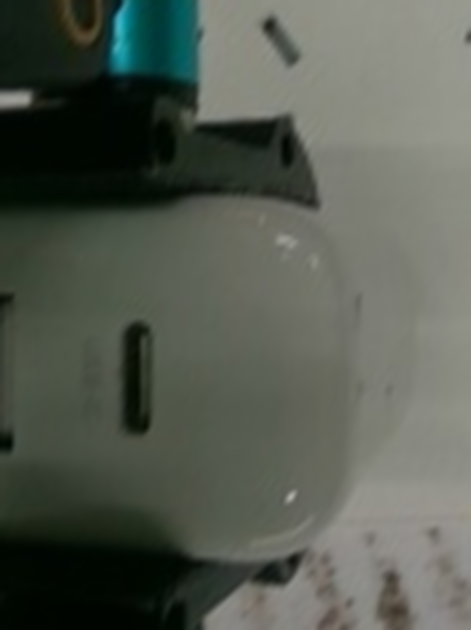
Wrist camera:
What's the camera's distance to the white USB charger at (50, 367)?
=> 86 mm
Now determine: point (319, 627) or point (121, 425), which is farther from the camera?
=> Point (319, 627)
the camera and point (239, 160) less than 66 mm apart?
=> No
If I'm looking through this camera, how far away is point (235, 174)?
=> 88 mm
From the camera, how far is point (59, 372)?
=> 86 mm
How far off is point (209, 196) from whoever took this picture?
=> 85 mm
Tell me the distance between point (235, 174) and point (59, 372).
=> 24 mm
